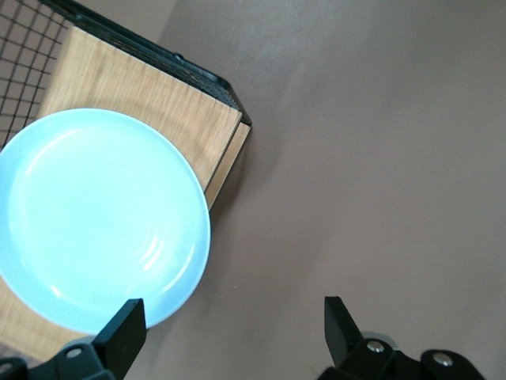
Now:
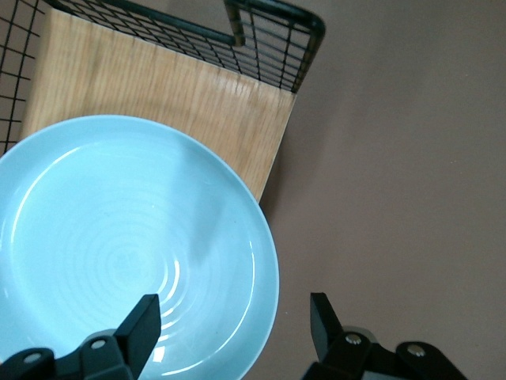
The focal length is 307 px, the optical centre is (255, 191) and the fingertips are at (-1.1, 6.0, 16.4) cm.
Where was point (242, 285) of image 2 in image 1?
[186, 246]
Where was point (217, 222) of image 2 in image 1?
[173, 195]
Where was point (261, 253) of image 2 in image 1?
[199, 221]
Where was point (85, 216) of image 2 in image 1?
[78, 179]
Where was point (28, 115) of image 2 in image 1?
[45, 99]
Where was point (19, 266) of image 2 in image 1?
[26, 209]
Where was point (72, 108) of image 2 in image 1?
[78, 99]
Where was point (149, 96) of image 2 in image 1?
[136, 98]
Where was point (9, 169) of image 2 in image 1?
[26, 137]
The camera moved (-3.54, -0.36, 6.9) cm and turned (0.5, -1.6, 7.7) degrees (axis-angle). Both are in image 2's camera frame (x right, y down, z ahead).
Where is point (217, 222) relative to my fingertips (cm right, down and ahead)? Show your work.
In image 1: (173, 195)
Lens distortion: small
Without the rotation = (173, 195) rotated by (-0.5, 1.6, -7.7) degrees = (184, 208)
Shift in x = 184 - 217 = -33 px
Pixels from centre = 184 - 255 = -71 px
Depth = (focal length · move right - pixels from centre · move ahead) / shift = (307 · (-3.54) - (-71) · 6.9) / (-33) = (-1086.78 - (-489.9)) / (-33) = -596.88 / (-33) = 18.1 cm
Right of the camera = (x - centre x) · depth / focal length = (217 - 255) · 18.1 / 307 = -2.2 cm
Down from the camera = (y - centre y) · depth / focal length = (222 - 191) · 18.1 / 307 = 1.8 cm
Offset = (right, down, depth) - fingertips = (-2.2, 1.8, 18.1) - (-1.1, 6.0, 16.4) = (-1.1, -4.2, 1.7) cm
Would the fingertips close on that exact spot? no
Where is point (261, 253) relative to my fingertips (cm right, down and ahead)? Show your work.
In image 1: (199, 221)
Lens distortion: small
Without the rotation = (199, 221) rotated by (-0.5, 1.6, -7.7) degrees = (212, 230)
Shift in x = 212 - 261 = -49 px
Pixels from centre = 212 - 255 = -43 px
Depth = (focal length · move right - pixels from centre · move ahead) / shift = (307 · (-3.54) - (-43) · 6.9) / (-49) = (-1086.78 - (-296.7)) / (-49) = -790.08 / (-49) = 16.1 cm
Right of the camera = (x - centre x) · depth / focal length = (261 - 255) · 16.1 / 307 = 0.3 cm
Down from the camera = (y - centre y) · depth / focal length = (253 - 191) · 16.1 / 307 = 3.3 cm
Offset = (right, down, depth) - fingertips = (0.3, 3.3, 16.1) - (-1.1, 6.0, 16.4) = (1.4, -2.7, -0.3) cm
Would the fingertips close on that exact spot? no
